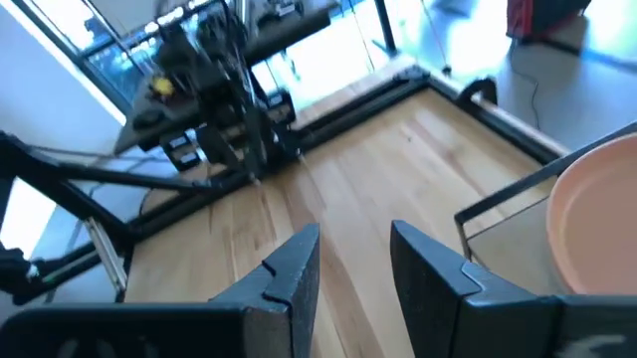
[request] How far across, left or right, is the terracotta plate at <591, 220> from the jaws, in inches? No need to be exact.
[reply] right 7 inches
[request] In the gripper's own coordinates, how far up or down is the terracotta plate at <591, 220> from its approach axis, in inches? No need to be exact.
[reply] down 2 inches
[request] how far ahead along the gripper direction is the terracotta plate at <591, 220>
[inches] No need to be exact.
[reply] 4 inches
